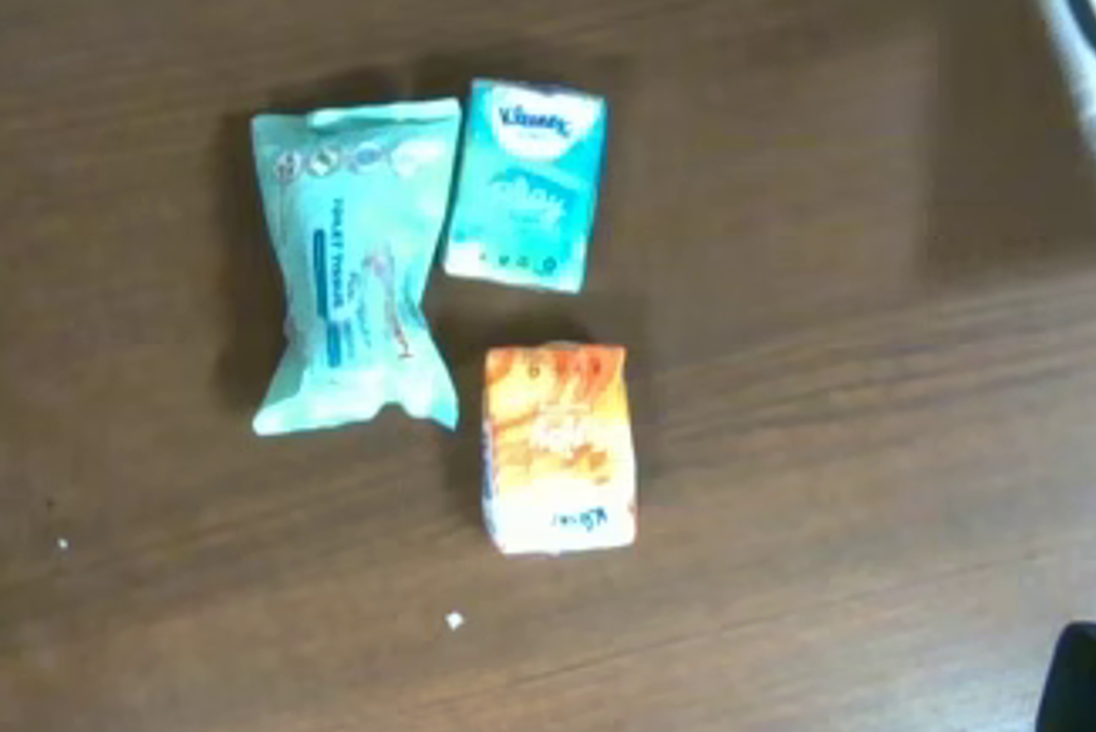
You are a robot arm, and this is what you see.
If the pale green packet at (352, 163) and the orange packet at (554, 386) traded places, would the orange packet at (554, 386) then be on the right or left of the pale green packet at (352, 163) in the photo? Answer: left
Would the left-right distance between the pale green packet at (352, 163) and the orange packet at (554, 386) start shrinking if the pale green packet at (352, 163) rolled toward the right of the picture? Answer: yes
